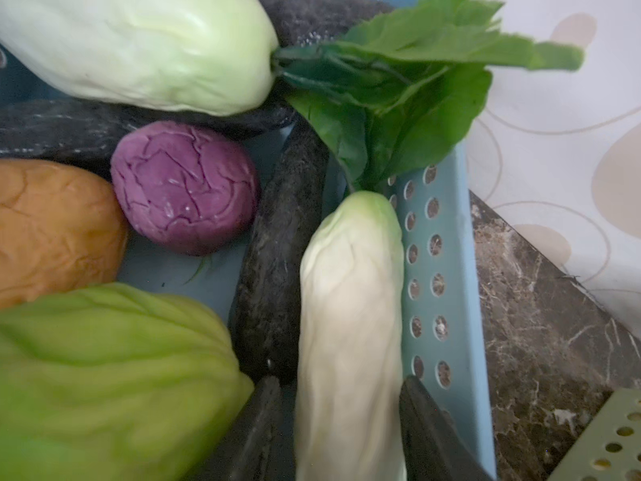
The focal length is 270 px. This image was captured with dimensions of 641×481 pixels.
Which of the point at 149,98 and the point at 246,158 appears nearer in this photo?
the point at 149,98

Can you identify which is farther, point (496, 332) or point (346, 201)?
point (496, 332)

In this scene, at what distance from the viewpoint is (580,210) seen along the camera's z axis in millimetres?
184

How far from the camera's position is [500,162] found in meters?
0.195

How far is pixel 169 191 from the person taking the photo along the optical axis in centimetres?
10.6

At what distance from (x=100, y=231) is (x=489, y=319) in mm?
223

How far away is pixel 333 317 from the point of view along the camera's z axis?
87 mm

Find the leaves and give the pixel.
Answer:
(394, 83)

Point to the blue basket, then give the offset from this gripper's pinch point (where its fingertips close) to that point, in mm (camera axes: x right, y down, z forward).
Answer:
[442, 267], offset (38, -42, -1)

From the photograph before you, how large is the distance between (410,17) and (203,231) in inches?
4.19

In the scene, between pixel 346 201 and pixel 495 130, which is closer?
pixel 346 201

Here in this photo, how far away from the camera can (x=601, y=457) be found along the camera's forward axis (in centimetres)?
14.9

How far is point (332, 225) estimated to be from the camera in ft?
0.341

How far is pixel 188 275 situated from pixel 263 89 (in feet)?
0.309

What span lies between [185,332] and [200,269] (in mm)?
66

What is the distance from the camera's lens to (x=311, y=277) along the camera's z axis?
3.80 inches

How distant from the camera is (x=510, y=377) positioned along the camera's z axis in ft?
0.570

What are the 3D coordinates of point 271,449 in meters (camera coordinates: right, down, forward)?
(-0.015, 0.062, 0.087)

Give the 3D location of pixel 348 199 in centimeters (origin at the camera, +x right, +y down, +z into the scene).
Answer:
(1.2, -1.5, 10.7)
